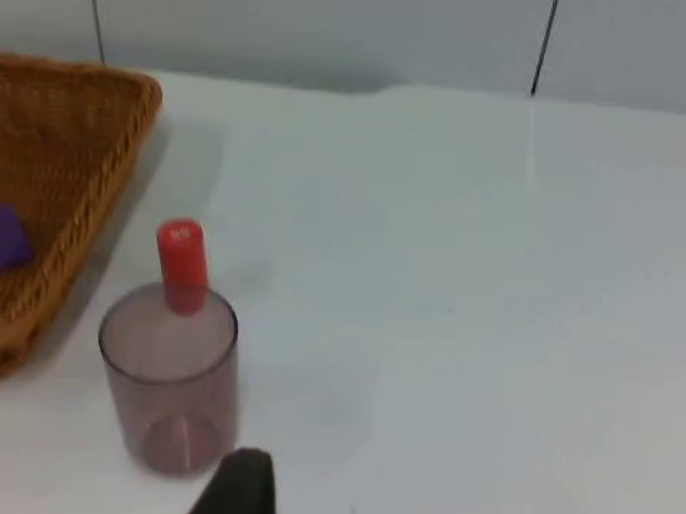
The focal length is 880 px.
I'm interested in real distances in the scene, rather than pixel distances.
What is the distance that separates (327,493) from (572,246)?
282mm

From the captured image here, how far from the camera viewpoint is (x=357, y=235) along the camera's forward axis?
0.653m

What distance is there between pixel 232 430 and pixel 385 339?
0.426 feet

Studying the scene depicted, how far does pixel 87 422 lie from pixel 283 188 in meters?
0.255

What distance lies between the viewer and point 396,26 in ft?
2.564

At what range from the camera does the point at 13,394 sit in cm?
52.3

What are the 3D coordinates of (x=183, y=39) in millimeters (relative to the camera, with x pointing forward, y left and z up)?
(819, 148, 201)

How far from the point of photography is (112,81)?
679 mm

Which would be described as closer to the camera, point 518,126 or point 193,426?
point 193,426

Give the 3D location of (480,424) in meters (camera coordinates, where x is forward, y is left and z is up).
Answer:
(0.525, -0.081, -0.100)

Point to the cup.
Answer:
[170, 378]

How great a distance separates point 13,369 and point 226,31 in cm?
40.0

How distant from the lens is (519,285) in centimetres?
62.0

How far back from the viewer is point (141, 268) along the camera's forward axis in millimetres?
612

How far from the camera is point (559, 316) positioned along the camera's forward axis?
1.965 ft

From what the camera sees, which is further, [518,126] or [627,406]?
[518,126]

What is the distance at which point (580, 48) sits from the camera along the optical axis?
77.3 cm

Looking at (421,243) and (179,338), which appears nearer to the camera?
(179,338)
